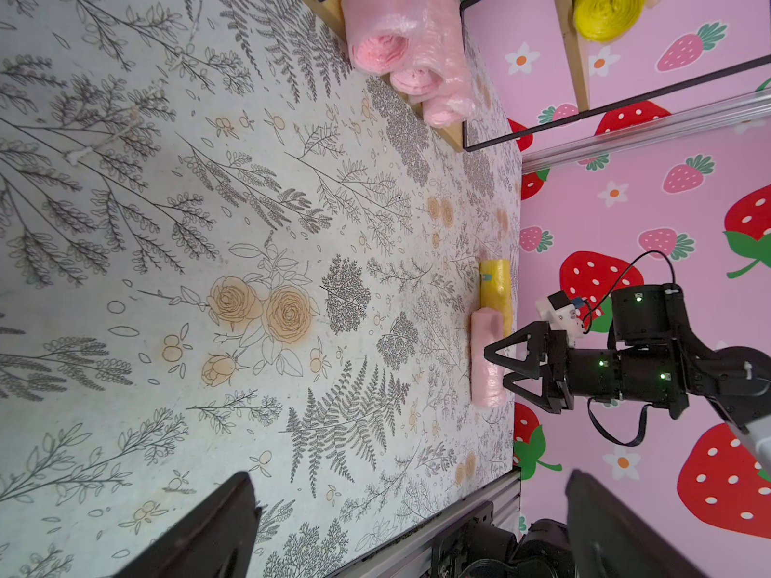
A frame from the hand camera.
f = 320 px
**Question:** Which way should I jog the tool to line it up with the pink trash-bag roll seen at (385, 25), left or right? Answer in a sentence.
**Answer:** That's left.

**Question:** Which way should I jog the tool to line it up with the yellow roll seen at (603, 20), left or right? Answer in a sentence.
**Answer:** That's right.

**Question:** Which way should I jog the tool to line it up with the pale pink roll seen at (487, 392), left or right? Answer in a sentence.
**Answer:** That's right.

